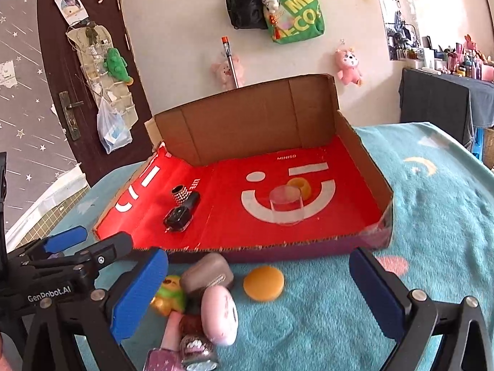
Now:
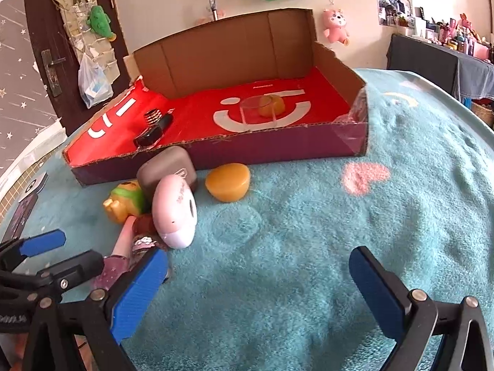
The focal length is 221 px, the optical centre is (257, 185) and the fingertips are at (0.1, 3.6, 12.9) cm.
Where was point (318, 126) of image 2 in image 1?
[346, 238]
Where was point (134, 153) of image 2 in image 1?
[171, 250]
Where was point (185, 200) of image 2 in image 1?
[229, 312]
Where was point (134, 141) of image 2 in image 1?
[163, 221]
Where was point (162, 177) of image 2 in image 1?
[205, 286]
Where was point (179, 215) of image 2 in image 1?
[226, 327]
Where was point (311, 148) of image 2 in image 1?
[338, 250]
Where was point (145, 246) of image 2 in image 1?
[197, 350]
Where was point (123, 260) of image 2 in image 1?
[174, 355]
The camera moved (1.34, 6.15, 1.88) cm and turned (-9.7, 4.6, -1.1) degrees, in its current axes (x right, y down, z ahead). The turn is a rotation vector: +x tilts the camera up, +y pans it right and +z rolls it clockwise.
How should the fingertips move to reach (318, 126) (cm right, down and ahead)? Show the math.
In image 1: (346, 238)
Lens distortion: too large to triangulate
Depth by eye ~ 16.5 cm
Right of the camera ~ 4.8 cm
Down from the camera ~ -4.6 cm
From the fingertips = (right, down, depth) - fingertips = (4.8, -4.6, 16.5) - (0.1, 3.6, 12.9) = (4.7, -8.2, 3.6) cm
Is that point where the fingertips would close? no
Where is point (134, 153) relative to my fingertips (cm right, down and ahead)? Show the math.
In image 1: (171, 250)
Lens distortion: too large to triangulate
Depth by eye ~ 19.0 cm
Right of the camera ~ -12.1 cm
Down from the camera ~ -3.1 cm
From the fingertips = (right, down, depth) - fingertips = (-12.1, -3.1, 19.0) - (0.1, 3.6, 12.9) = (-12.2, -6.7, 6.1) cm
Is that point where the fingertips would close? no
